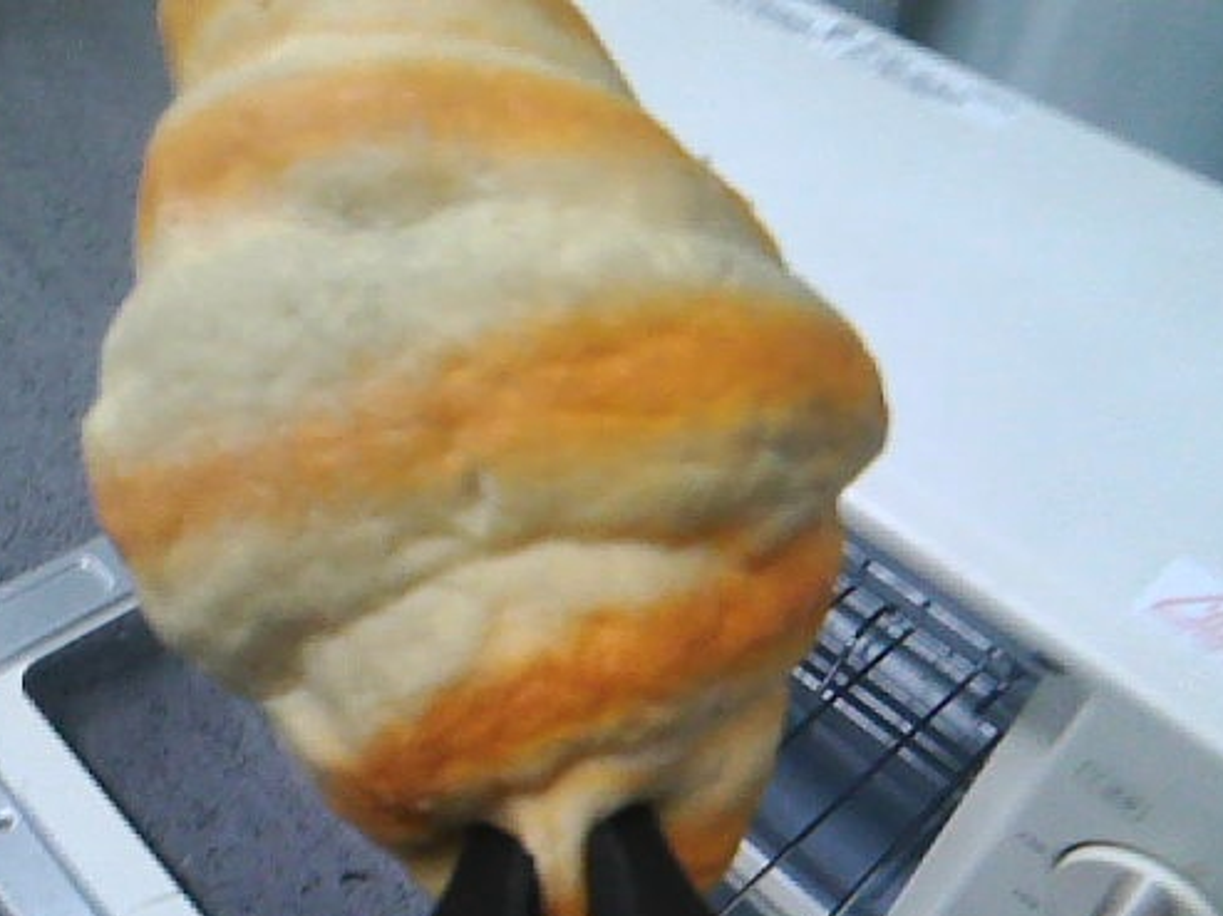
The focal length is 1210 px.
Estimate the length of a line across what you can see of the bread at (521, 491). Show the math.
Actual size ≈ 9.1 cm
Endpoints: (172, 103), (770, 767)
Apparent size = √((770 − 172)² + (767 − 103)²) = 894 px
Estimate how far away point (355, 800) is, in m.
0.109
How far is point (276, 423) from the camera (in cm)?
10.7
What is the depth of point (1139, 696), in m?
0.227
